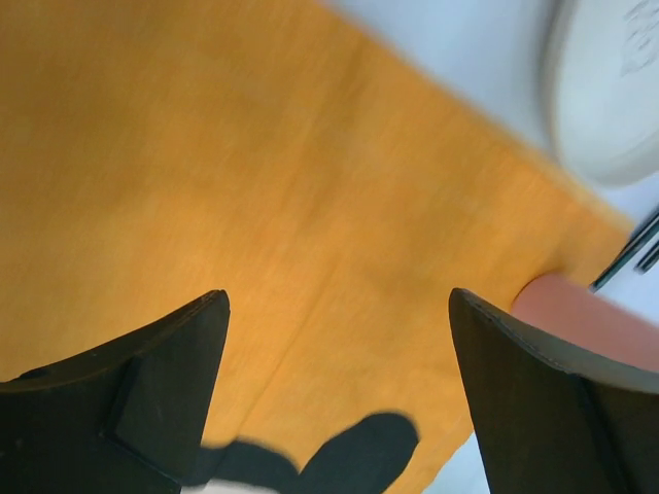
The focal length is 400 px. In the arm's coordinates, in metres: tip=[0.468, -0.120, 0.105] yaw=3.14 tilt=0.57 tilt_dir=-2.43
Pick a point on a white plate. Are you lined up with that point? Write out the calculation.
White plate: pixel (602, 50)
Spot straight below the gripper: (273, 219)
Gap right in the image ≈ 0.216 m
Gap up in the image ≈ 0.074 m
Image right, in the arm's axes = (cos(yaw), sin(yaw)) = (cos(3.14), sin(3.14)) = (-1.000, 0.002)
Image up, in the arm's axes = (-sin(yaw), cos(yaw)) = (-0.002, -1.000)
Move = gap right * image right + gap up * image up = 0.216 * (-1.000, 0.002) + 0.074 * (-0.002, -1.000) = (-0.216, -0.074) m
Goal = tip + move = (0.468, -0.120) + (-0.216, -0.074) = (0.252, -0.194) m
Distance to move = sqrt((-0.216)^2 + (-0.074)^2) = 0.228 m
Lined up (within 0.02 m)? 0.228 >= 0.02, so no
